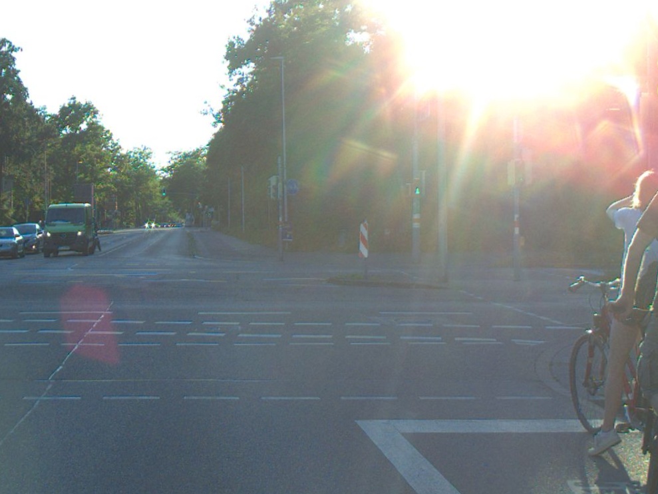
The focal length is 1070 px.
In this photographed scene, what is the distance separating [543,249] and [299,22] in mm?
16454

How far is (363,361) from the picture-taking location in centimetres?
1186

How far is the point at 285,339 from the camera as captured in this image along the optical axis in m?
13.8

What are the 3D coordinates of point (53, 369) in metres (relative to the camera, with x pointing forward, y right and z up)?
(10.83, -2.81, -1.20)

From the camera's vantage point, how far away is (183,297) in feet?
69.3

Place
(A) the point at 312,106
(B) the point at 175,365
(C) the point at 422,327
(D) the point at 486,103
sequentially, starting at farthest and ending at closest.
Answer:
(A) the point at 312,106 → (D) the point at 486,103 → (C) the point at 422,327 → (B) the point at 175,365

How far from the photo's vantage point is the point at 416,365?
1162 cm

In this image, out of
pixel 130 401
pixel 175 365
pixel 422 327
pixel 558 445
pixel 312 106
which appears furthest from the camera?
pixel 312 106

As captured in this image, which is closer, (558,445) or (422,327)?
(558,445)

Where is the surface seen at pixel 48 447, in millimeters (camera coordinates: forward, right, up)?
(7228, -1912, -1307)

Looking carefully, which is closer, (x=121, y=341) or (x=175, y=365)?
(x=175, y=365)

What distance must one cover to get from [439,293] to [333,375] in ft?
37.0

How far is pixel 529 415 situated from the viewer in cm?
882

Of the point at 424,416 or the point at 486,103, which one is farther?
the point at 486,103

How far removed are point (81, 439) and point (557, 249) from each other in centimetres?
3763

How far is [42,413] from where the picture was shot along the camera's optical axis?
8.53m

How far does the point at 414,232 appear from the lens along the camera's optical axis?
127 ft

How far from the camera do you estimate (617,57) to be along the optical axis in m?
51.1

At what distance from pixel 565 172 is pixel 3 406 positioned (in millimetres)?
39192

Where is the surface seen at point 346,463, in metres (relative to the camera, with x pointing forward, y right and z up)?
(7.03, 0.11, -1.33)

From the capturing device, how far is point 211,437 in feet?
24.9

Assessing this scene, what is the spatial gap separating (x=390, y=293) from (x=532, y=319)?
5.64 metres

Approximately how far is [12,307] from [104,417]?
36.7 ft
